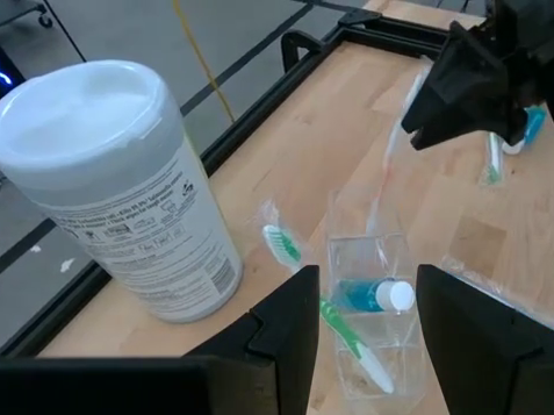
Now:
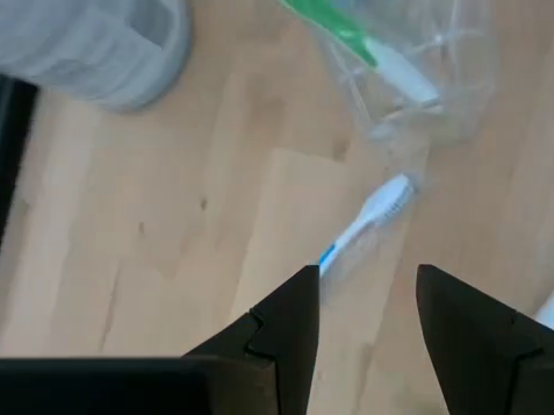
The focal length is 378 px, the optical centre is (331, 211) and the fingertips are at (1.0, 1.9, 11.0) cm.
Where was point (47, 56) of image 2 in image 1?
[159, 286]
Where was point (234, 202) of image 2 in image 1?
out of view
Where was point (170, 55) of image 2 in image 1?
[225, 294]
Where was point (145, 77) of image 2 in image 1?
[201, 307]
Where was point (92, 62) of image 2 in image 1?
[179, 294]
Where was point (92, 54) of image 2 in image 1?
[182, 290]
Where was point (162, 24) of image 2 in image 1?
[227, 280]
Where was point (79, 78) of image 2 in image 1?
[164, 299]
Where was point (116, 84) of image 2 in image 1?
[184, 306]
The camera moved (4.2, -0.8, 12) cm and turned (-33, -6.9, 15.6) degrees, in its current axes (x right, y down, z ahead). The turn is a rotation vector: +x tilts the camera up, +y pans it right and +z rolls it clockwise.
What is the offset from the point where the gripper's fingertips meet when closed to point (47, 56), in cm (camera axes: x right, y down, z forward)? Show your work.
Match in image 1: (159, 286)
Lens distortion: small
Corrected for the turn = (159, 286) rotated by (33, 6.9, -15.6) degrees = (204, 103)
Shift in x = 204 - 47 = 157 px
Pixels from centre = 204 - 331 = -127 px
Depth = (focal length * move right - pixels from centre * move ahead) / shift = (378 * 4.2 - (-127) * 12) / 157 = (1587.6 - (-1524)) / 157 = 3111.6 / 157 = 19.8 cm
Right of the camera ≈ -15.2 cm
Down from the camera ≈ -8.3 cm
Offset = (right, down, depth) - fingertips = (-15.2, -8.3, 19.8) - (1.0, 1.9, 11.0) = (-16.2, -10.2, 8.8) cm
Between the fingers? no
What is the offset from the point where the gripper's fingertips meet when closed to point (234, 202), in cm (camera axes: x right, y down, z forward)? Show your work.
Match in image 1: out of view, so can't triangulate
Depth ≈ 25.0 cm
Right of the camera = (x - centre x) * depth / focal length = (234 - 331) * 25.0 / 378 = -6.4 cm
Down from the camera = (y - centre y) * depth / focal length = (202 - 211) * 25.0 / 378 = -0.6 cm
Offset = (right, down, depth) - fingertips = (-6.4, -0.6, 25.0) - (1.0, 1.9, 11.0) = (-7.4, -2.5, 14.0) cm
Between the fingers? no
